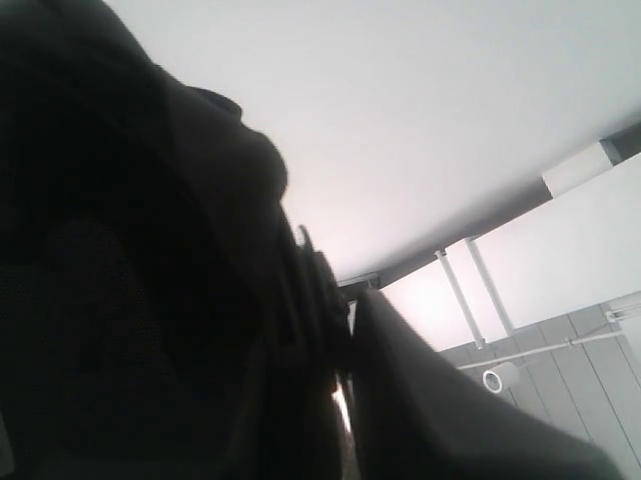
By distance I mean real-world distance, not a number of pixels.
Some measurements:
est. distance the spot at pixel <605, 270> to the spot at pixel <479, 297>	37.5 inches
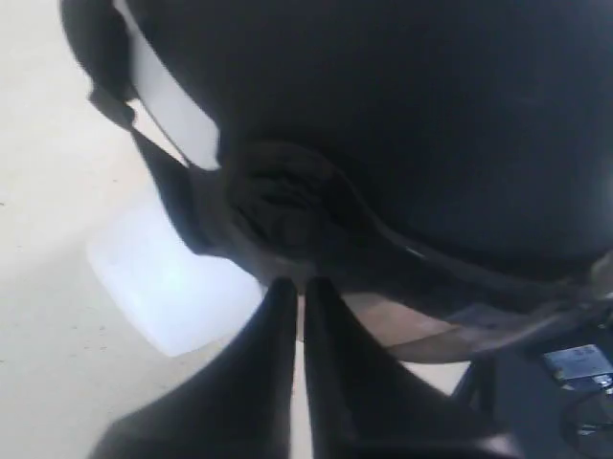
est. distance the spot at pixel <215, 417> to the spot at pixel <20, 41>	20.4 inches
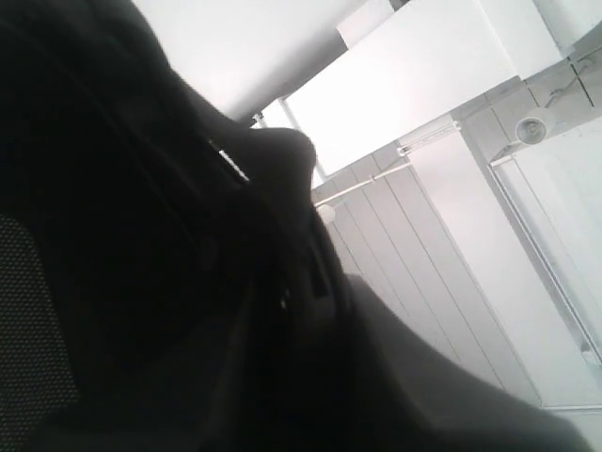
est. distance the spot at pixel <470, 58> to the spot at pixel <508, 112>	53.9 inches
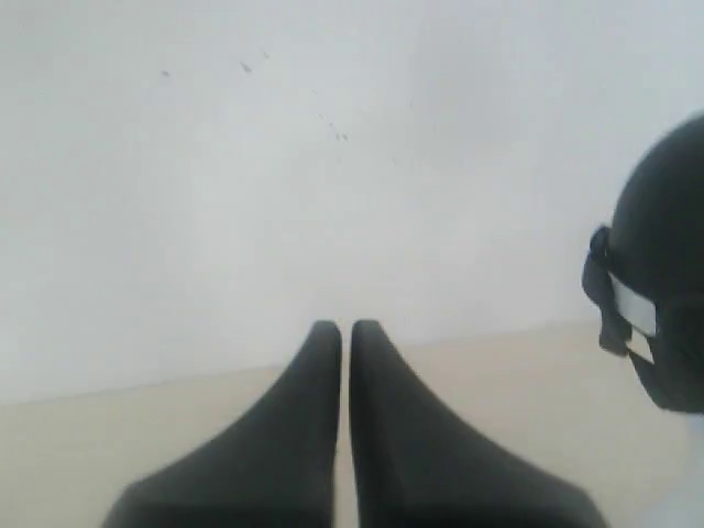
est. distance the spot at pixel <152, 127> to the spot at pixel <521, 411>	22.5 inches
